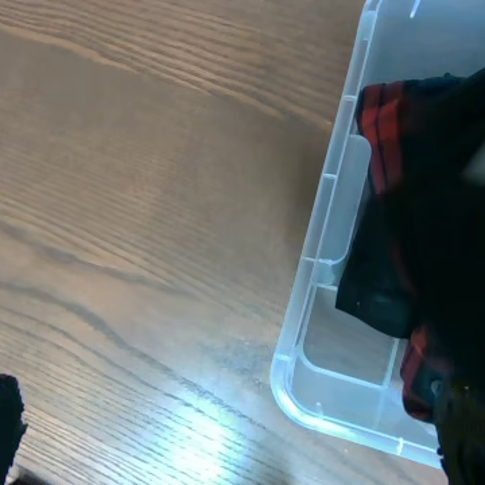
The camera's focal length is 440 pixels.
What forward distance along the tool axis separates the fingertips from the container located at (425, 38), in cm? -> That'd be 36.9 centimeters.
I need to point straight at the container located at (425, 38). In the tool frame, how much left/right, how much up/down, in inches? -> The gripper should go 7.3 inches to the right and 2.6 inches up.
